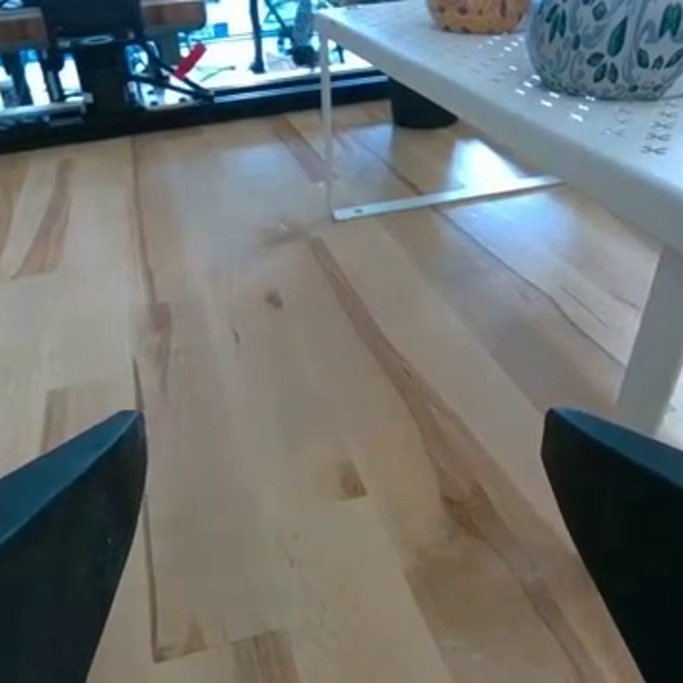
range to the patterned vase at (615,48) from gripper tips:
15.1 centimetres
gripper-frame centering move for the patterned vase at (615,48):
right 8.2 centimetres, then up 7.3 centimetres
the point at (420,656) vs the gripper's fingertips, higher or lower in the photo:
lower
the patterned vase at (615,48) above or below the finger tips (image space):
above
